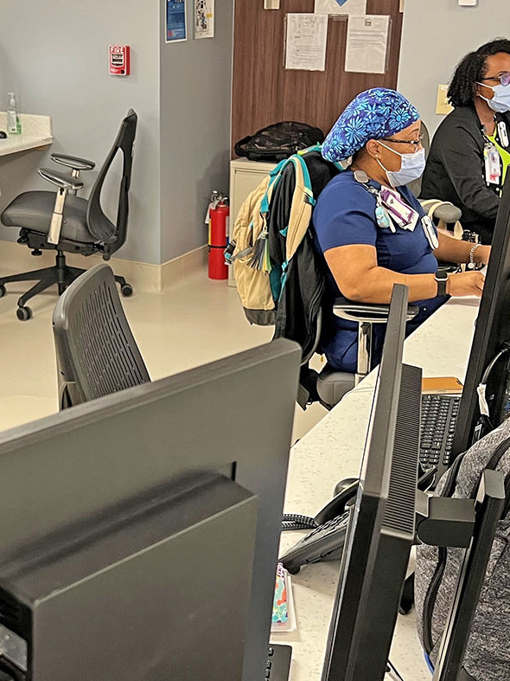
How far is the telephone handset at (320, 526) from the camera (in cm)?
139.2
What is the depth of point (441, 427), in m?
1.74
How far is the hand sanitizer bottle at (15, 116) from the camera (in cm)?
488.7
